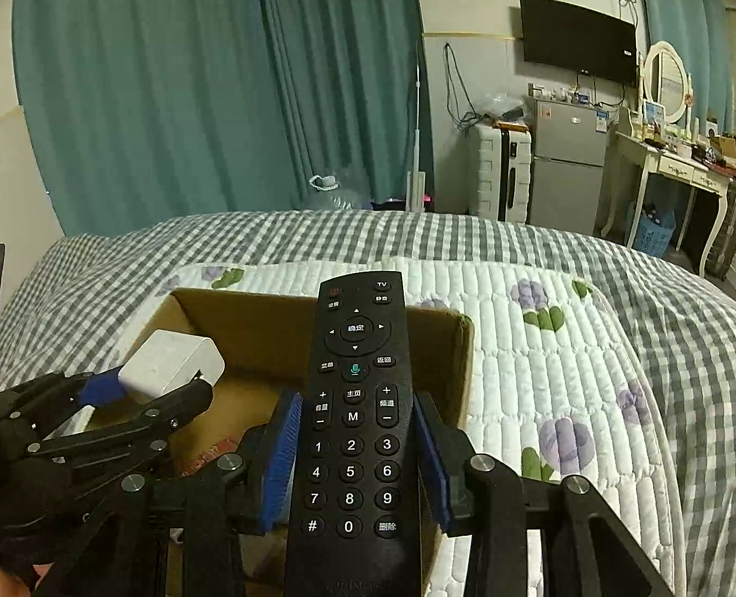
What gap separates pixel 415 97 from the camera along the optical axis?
171.3 centimetres

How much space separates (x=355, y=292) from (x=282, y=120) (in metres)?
2.168

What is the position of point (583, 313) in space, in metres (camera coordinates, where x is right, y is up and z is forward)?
(0.218, -0.012, 0.284)

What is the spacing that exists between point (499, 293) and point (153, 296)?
1.344 ft

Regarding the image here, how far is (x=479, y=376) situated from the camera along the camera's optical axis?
0.263 metres

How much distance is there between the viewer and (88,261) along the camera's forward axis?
1.805ft

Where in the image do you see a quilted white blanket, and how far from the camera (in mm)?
[534, 383], 245 mm

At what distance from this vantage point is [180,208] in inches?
46.97

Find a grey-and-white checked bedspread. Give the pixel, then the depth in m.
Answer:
[329, 238], 0.434 m

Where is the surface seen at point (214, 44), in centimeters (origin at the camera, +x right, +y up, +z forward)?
(-73.0, 126.2, 114.0)

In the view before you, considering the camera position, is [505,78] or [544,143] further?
[505,78]

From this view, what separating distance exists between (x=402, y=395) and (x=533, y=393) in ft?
0.588

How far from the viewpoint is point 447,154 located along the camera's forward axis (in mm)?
1830

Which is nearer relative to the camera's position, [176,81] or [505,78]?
[176,81]

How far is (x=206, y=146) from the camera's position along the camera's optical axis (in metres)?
1.260

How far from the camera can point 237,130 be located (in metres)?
1.471

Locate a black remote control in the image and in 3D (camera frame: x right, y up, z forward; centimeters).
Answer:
(354, 436), at (-0.4, -4.6, 10.4)

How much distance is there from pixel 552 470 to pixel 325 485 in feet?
0.608

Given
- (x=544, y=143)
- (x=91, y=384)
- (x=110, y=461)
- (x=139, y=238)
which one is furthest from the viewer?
(x=544, y=143)

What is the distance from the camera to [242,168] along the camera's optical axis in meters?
1.561
